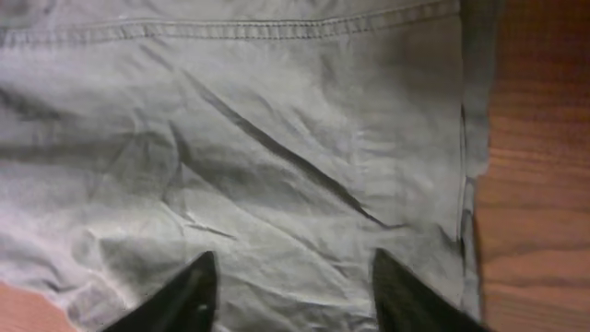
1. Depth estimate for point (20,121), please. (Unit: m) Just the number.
0.236
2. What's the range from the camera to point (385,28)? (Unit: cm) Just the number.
18.0
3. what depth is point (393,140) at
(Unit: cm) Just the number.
18.9
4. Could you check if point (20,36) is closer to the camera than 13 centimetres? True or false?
False
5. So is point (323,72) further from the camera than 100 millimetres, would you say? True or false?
True
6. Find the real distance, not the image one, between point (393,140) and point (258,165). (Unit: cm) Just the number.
8.9
